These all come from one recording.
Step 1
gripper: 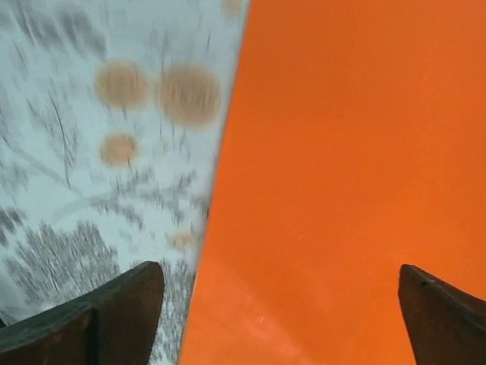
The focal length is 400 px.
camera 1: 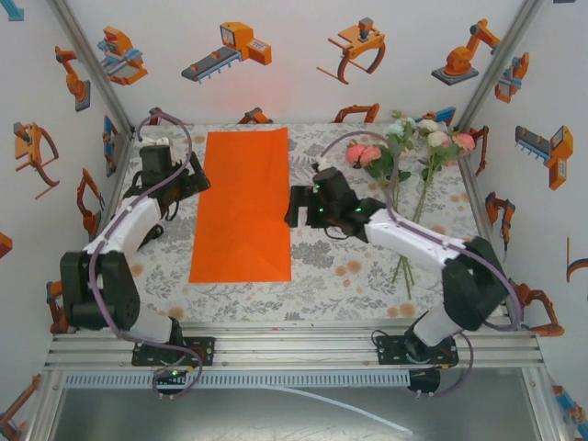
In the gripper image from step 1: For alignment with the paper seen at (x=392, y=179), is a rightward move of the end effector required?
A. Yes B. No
A
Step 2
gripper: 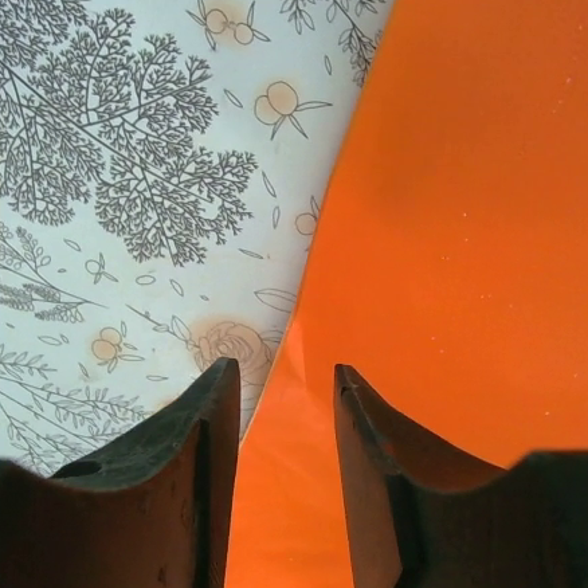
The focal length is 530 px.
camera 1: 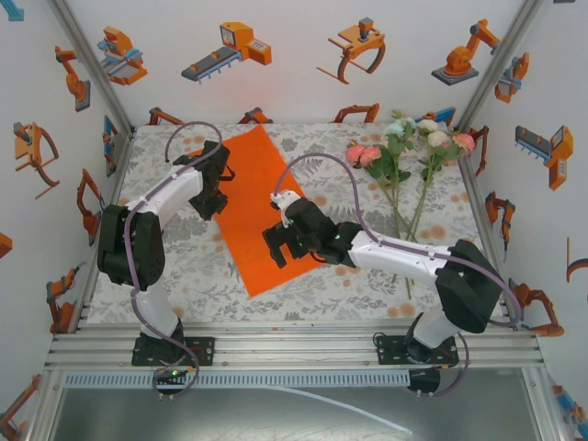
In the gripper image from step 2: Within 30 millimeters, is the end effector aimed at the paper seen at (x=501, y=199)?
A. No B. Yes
A
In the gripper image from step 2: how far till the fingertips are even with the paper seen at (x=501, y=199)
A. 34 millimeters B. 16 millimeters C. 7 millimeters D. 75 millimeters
D
